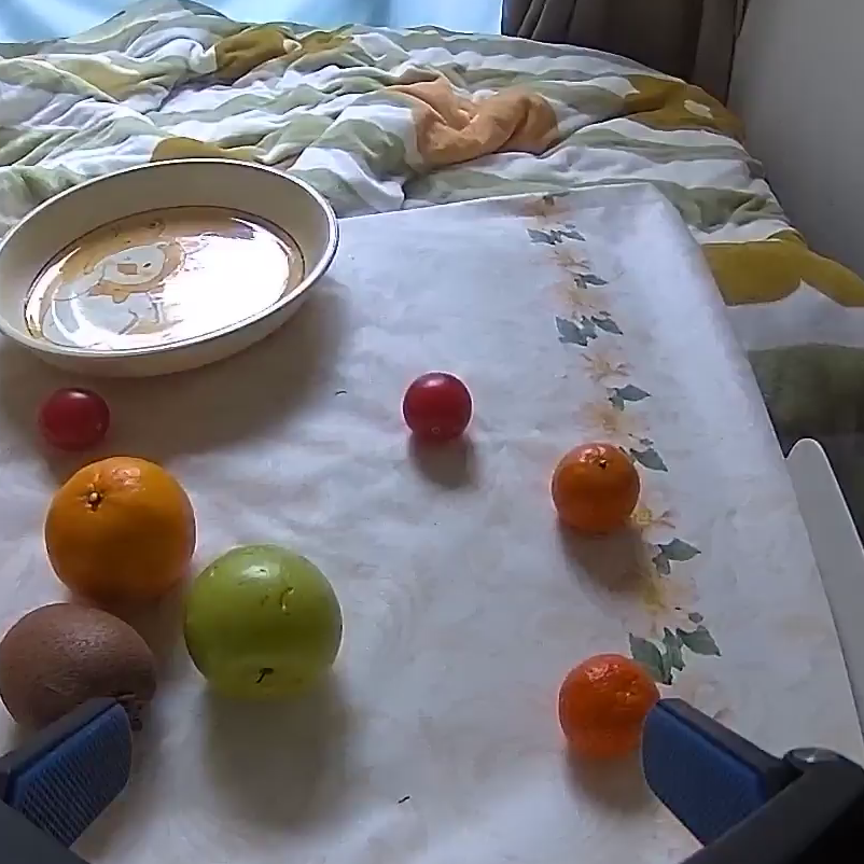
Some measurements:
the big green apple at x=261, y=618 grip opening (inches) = 2.0
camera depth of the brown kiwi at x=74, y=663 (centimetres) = 24.0
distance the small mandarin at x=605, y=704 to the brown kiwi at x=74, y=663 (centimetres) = 17.1
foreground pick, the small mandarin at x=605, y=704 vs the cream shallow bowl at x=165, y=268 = small mandarin
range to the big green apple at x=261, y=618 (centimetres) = 24.7
